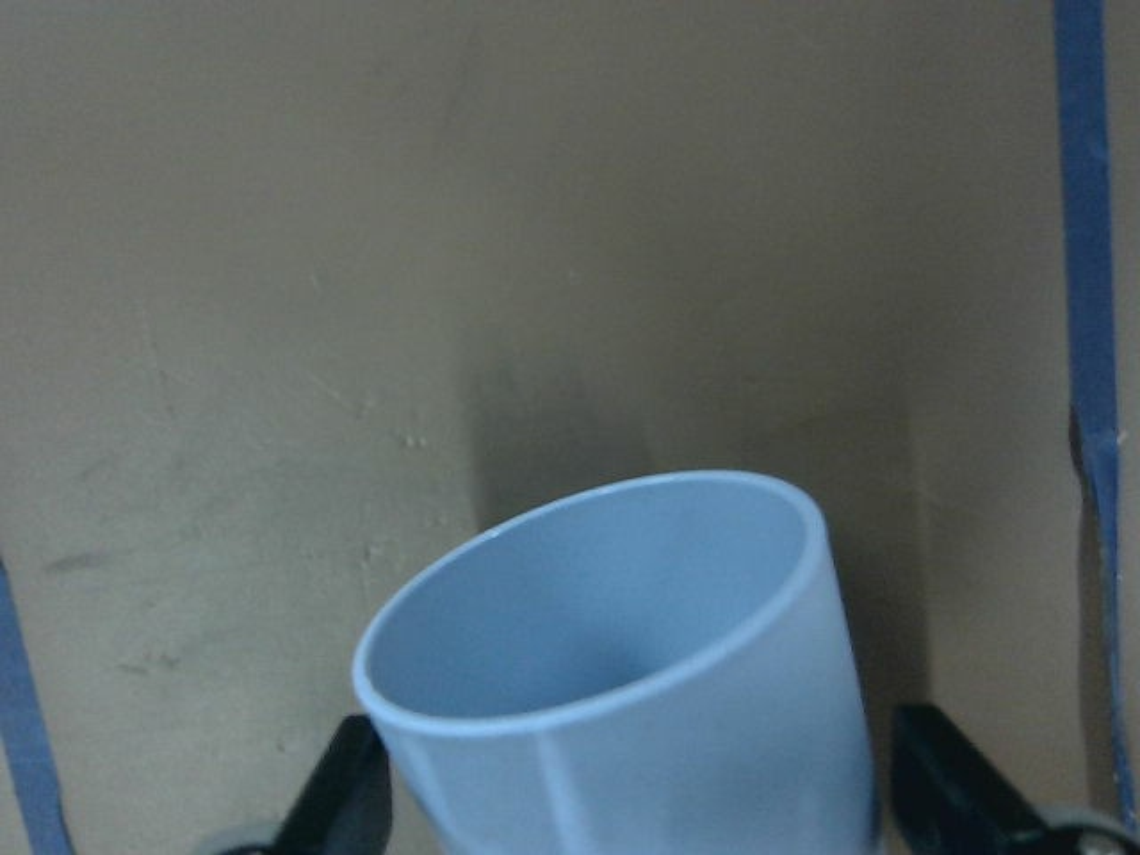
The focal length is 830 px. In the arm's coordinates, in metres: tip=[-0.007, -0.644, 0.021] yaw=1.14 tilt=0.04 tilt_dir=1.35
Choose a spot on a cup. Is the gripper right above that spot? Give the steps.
Cup: pixel (679, 713)
Going straight down, the gripper lands at: (624, 681)
Offset right in the picture ≈ 0.002 m
Offset up in the picture ≈ 0.024 m, ignoring height (the point only appears below the landing spot because of the viewpoint)
Picture right, in the arm's axes = (cos(yaw), sin(yaw)) = (cos(1.14), sin(1.14)) = (0.418, 0.909)
Picture up, in the arm's axes = (-sin(yaw), cos(yaw)) = (-0.909, 0.418)
Move = offset right · picture right + offset up · picture up = 0.002 · (0.418, 0.909) + 0.024 · (-0.909, 0.418) = (-0.021, 0.012) m
Target = tip + move = (-0.007, -0.644) + (-0.021, 0.012) = (-0.028, -0.632) m
Distance to move = √((-0.021)² + 0.012²) = 0.024 m
Lined up (within 0.02 m)? 0.024 ≥ 0.02, so no
